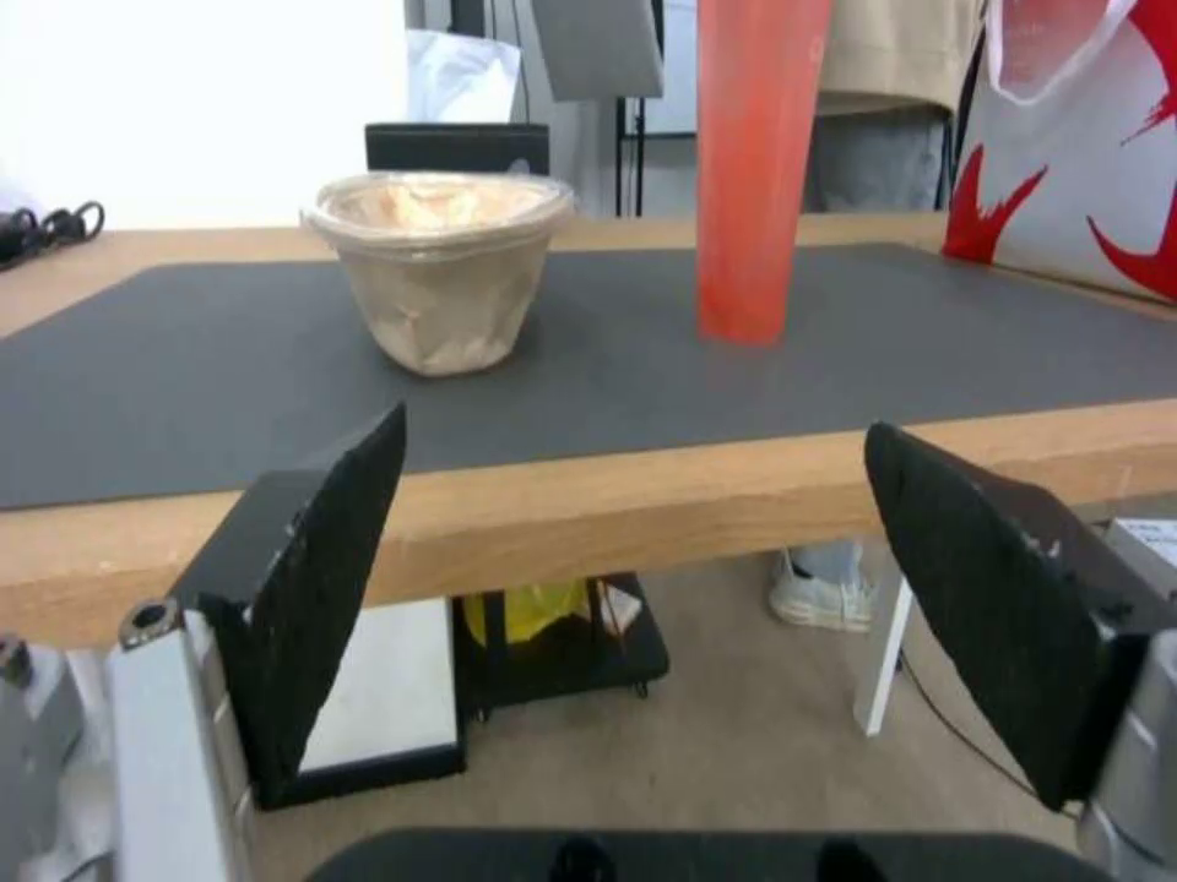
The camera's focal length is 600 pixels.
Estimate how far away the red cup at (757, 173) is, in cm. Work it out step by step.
Real span ≈ 6.1 cm
Edges: (697, 173), (804, 173)
Span in the image = 804 − 697 = 107 px
Depth = focal length × real span / span in the image = 600 × 6.1 / 107 = 34.2 cm
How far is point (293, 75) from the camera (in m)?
0.72
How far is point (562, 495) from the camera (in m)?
0.23
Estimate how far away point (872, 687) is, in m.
1.10
